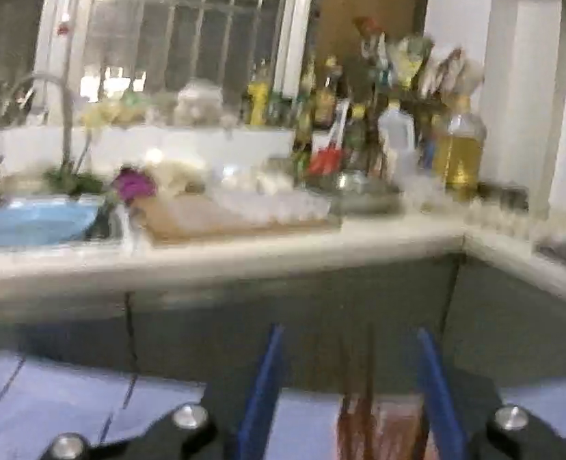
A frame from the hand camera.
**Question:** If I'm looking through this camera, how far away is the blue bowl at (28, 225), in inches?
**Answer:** 26.9in

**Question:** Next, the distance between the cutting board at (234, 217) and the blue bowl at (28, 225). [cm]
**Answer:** 40.3cm

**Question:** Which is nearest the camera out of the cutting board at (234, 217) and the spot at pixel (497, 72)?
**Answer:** the cutting board at (234, 217)

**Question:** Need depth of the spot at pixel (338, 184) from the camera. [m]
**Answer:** 1.034m

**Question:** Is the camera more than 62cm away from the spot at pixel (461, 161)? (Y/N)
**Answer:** Y

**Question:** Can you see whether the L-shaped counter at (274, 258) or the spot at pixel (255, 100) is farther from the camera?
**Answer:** the spot at pixel (255, 100)

